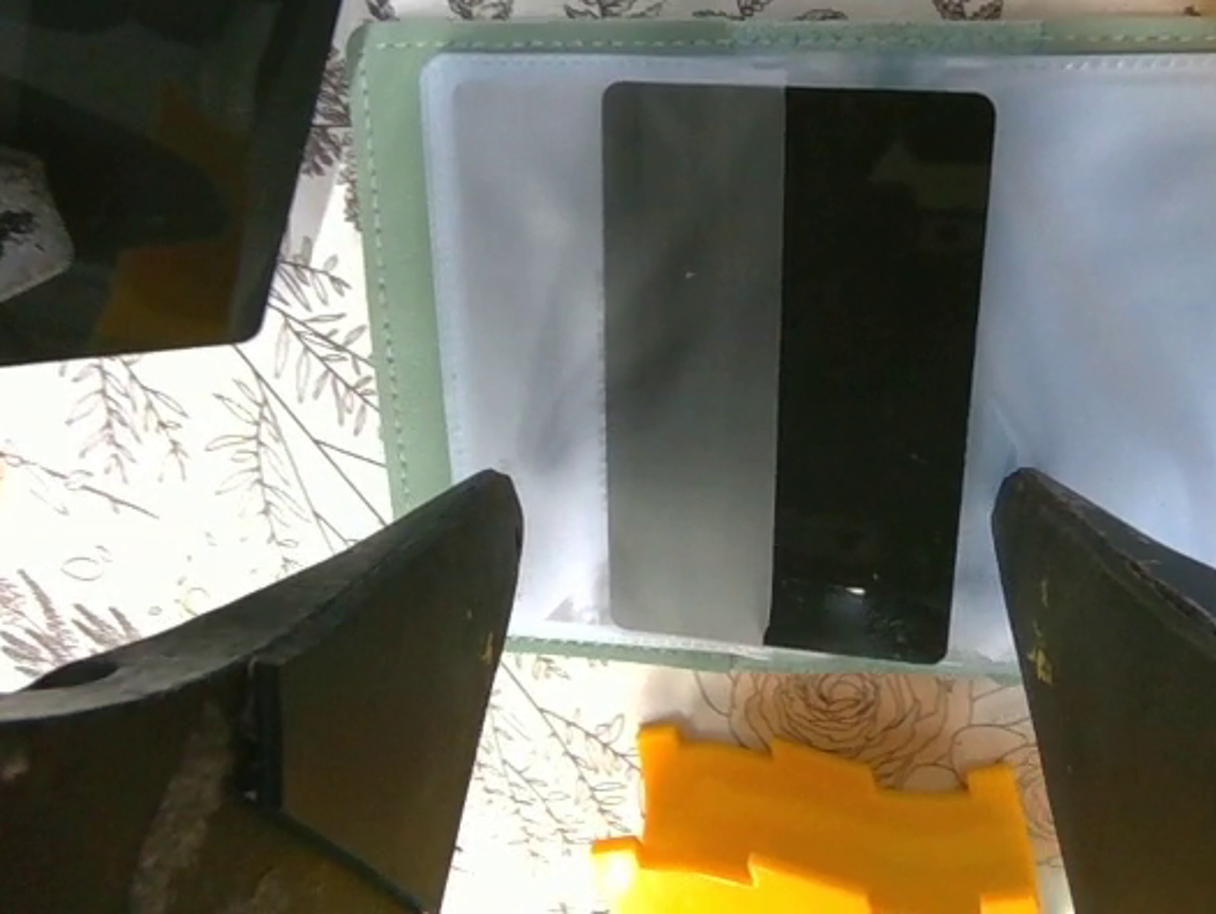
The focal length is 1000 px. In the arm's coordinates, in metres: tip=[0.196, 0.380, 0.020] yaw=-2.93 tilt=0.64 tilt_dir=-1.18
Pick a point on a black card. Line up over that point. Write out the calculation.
Black card: pixel (881, 382)
Where the gripper would land: (763, 471)
Error right in the image ≈ 0.019 m
Error up in the image ≈ 0.015 m
Image right, in the arm's axes = (cos(yaw), sin(yaw)) = (cos(-2.93), sin(-2.93)) = (-0.978, -0.210)
Image up, in the arm's axes = (-sin(yaw), cos(yaw)) = (0.210, -0.978)
Move = error right * image right + error up * image up = 0.019 * (-0.978, -0.210) + 0.015 * (0.210, -0.978) = (-0.015, -0.019) m
New position = tip + move = (0.196, 0.380) + (-0.015, -0.019) = (0.181, 0.361) m
Distance to move = sqrt((-0.015)^2 + (-0.019)^2) = 0.024 m
Lined up to begin with (within 0.02 m)? 0.024 >= 0.02, so no
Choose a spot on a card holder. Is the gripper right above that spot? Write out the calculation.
Card holder: pixel (1159, 313)
Where the gripper would land: (763, 471)
Error right in the image ≈ 0.058 m
Error up in the image ≈ 0.026 m
Image right, in the arm's axes = (cos(yaw), sin(yaw)) = (cos(-2.93), sin(-2.93)) = (-0.978, -0.210)
Image up, in the arm's axes = (-sin(yaw), cos(yaw)) = (0.210, -0.978)
Move = error right * image right + error up * image up = 0.058 * (-0.978, -0.210) + 0.026 * (0.210, -0.978) = (-0.051, -0.038) m
New position = tip + move = (0.196, 0.380) + (-0.051, -0.038) = (0.145, 0.342) m
Distance to move = sqrt((-0.051)^2 + (-0.038)^2) = 0.064 m
Lined up (within 0.02 m)? 0.064 >= 0.02, so no
